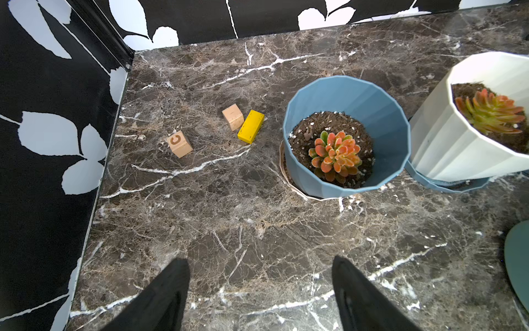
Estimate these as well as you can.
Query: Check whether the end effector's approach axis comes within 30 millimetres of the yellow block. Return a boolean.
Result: True
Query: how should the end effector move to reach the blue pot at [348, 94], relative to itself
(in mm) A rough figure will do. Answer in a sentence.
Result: Reaching the blue pot at [348, 94] means the fingers travel 118 millimetres right, 50 millimetres up and 195 millimetres forward.
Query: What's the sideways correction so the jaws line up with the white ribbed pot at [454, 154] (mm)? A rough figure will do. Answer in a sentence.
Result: Measured left/right from the fingertips, the white ribbed pot at [454, 154] sits 238 millimetres right.
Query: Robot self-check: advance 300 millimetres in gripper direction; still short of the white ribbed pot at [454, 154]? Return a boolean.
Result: False
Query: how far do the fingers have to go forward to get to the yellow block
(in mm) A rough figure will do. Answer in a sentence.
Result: Only counting the approach direction, the yellow block is forward of the fingertip plane by 275 millimetres.
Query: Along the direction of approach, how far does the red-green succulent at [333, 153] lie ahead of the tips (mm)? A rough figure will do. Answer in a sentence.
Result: The remaining forward travel before the fingers are even with the red-green succulent at [333, 153] is 144 millimetres.
